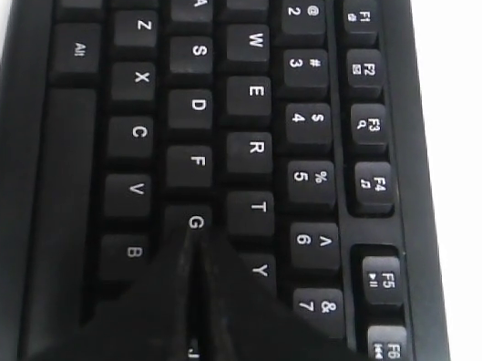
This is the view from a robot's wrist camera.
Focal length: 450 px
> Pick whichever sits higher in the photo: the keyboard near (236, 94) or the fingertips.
the keyboard near (236, 94)
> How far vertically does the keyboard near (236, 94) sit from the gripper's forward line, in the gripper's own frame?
4.2 cm up
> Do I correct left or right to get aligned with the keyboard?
right
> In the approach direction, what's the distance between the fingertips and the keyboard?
4.4 cm
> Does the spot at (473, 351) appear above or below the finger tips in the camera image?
below
